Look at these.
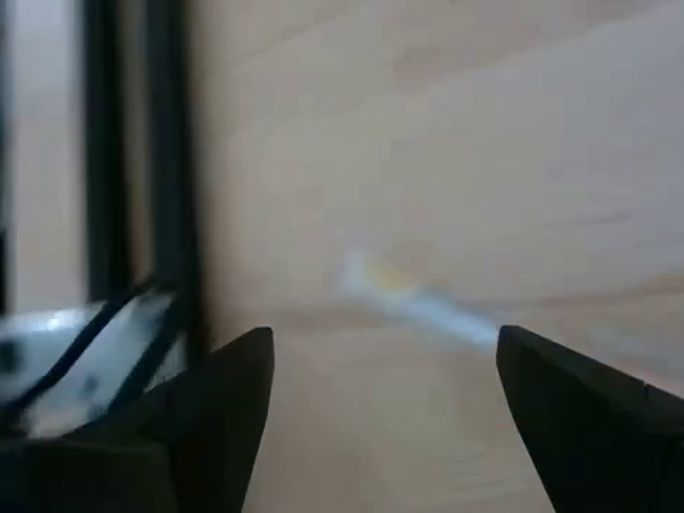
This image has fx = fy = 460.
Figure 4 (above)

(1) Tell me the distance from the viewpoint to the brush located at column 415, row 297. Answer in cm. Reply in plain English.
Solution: 19.9 cm or so.
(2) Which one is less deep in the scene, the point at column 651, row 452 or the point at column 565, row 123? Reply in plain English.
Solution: The point at column 651, row 452 is nearer the lens.
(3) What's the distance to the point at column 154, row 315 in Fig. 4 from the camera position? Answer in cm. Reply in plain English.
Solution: About 25.1 cm.
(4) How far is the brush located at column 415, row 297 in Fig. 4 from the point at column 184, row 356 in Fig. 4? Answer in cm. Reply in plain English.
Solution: It's about 12.8 cm.
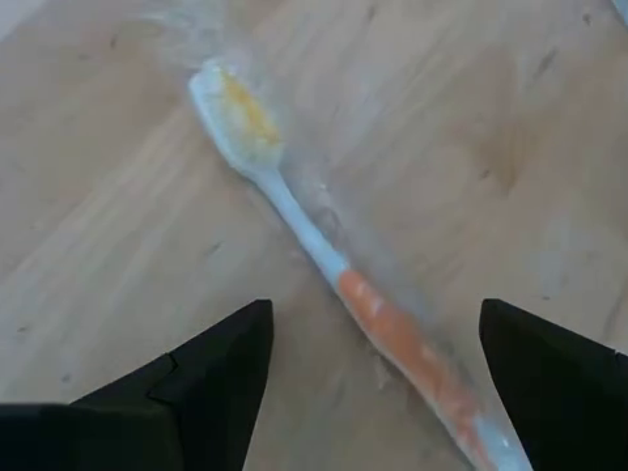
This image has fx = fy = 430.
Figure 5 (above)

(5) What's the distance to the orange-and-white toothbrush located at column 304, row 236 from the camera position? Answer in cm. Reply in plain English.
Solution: About 11.7 cm.
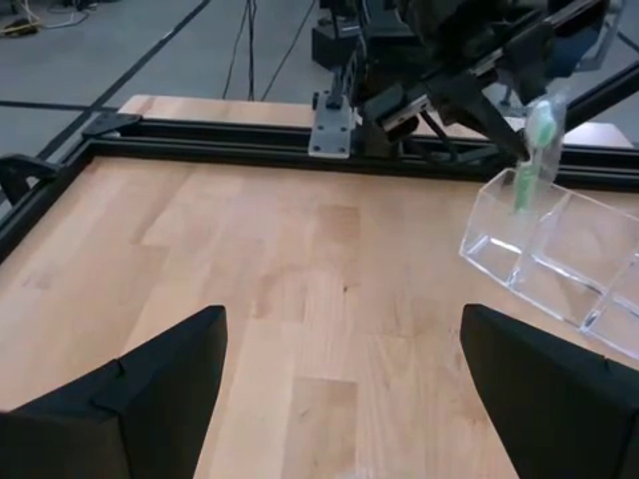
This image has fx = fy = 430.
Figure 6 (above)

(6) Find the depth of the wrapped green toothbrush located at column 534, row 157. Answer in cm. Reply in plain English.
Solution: Somewhere near 32.0 cm.
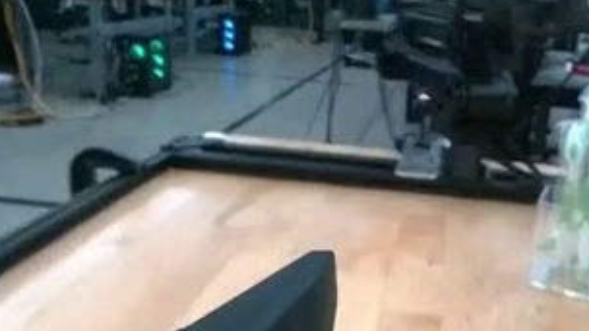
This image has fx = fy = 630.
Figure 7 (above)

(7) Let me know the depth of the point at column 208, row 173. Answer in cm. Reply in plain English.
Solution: Roughly 80.6 cm from the viewpoint.
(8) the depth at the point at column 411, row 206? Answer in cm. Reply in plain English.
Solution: Somewhere near 71.2 cm.
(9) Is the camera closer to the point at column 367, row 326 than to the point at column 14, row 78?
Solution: yes
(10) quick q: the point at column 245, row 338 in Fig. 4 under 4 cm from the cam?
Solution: no
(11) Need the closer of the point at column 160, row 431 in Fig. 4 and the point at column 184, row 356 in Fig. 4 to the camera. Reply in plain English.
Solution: The point at column 160, row 431 in Fig. 4 is the nearer one.
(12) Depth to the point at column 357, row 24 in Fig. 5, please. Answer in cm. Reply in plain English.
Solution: Estimated at 13.4 cm.
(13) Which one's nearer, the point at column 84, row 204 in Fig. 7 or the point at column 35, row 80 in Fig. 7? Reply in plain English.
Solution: Looks like the point at column 84, row 204 in Fig. 7.
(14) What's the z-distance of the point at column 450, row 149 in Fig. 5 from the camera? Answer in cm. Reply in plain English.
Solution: It's about 12.9 cm away.
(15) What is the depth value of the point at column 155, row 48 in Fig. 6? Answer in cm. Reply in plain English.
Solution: Around 313.9 cm.
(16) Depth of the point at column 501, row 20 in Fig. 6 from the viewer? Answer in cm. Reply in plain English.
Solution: About 32.0 cm from the camera.
